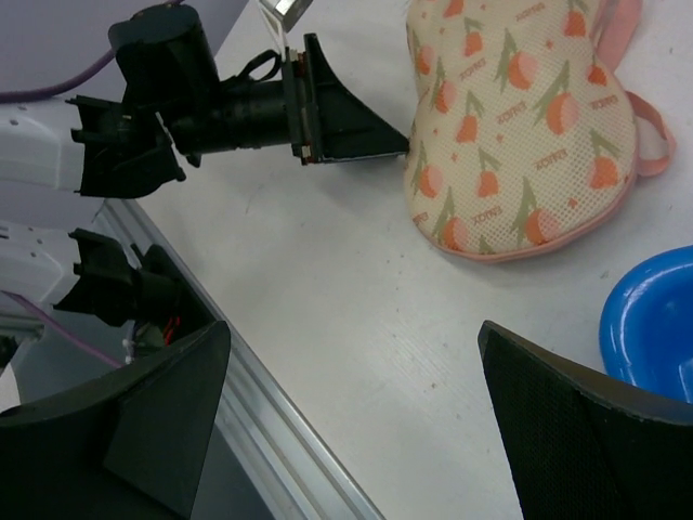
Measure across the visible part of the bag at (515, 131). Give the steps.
Actual size ≈ 19.4 cm
Edges: (412, 131), (668, 131)
Size in pixels = 668 − 412 = 256 px
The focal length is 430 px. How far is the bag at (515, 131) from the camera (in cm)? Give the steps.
Depth = focal length × actual size / size in pixels = 430 × 19.4 / 256 = 32.6 cm
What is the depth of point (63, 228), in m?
0.712
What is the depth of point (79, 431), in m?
0.068
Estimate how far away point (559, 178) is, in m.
0.297
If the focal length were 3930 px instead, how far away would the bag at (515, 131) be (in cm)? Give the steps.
Depth = focal length × actual size / size in pixels = 3930 × 19.4 / 256 = 297.8 cm
